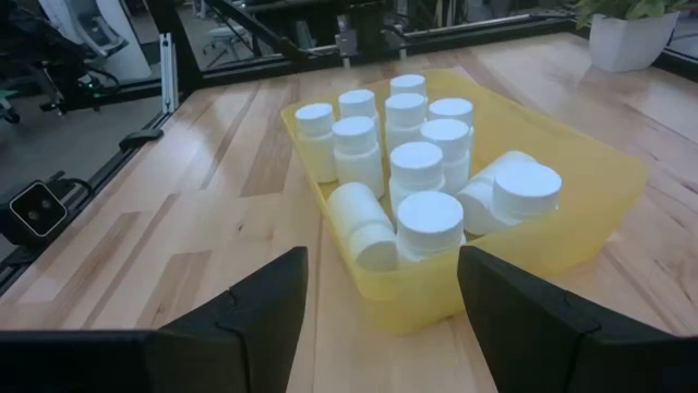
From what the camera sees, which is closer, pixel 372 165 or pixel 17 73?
pixel 372 165

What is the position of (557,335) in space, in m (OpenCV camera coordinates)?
(0.037, 0.024, 0.062)

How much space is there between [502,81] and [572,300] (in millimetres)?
513

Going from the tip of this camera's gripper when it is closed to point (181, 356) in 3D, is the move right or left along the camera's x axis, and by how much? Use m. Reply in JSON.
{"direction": "left", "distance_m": 0.031}

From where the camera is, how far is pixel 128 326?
0.251m

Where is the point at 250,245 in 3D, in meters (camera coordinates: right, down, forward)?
(-0.087, 0.040, 0.303)

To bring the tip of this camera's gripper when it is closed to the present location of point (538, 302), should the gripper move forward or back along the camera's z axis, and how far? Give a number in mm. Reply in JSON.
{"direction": "back", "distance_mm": 41}

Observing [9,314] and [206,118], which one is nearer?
[9,314]

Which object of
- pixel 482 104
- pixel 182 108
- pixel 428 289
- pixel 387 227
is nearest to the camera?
pixel 428 289

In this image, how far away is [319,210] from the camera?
0.329 m

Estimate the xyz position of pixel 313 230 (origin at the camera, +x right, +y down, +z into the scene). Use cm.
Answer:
(-3.3, 2.8, 30.7)

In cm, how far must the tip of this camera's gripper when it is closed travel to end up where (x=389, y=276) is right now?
7.0

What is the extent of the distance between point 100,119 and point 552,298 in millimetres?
799

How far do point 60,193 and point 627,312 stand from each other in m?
0.514

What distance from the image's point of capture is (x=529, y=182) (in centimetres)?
20.2

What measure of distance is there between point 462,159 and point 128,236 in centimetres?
31.5

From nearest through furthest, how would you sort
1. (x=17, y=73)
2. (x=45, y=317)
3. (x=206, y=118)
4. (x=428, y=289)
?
1. (x=428, y=289)
2. (x=45, y=317)
3. (x=206, y=118)
4. (x=17, y=73)

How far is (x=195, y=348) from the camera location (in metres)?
0.044

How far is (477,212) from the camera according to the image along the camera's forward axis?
0.810 ft

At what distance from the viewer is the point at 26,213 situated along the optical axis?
0.328 metres

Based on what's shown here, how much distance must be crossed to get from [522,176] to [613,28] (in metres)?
0.391

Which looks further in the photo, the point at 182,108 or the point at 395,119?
the point at 182,108

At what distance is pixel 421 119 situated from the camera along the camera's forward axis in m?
0.321

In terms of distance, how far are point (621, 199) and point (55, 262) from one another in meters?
0.447

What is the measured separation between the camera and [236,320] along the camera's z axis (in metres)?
0.061

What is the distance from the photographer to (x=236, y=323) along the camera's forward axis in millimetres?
60

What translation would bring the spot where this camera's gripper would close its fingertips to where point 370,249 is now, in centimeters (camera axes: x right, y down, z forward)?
(0.0, 1.1, 9.4)
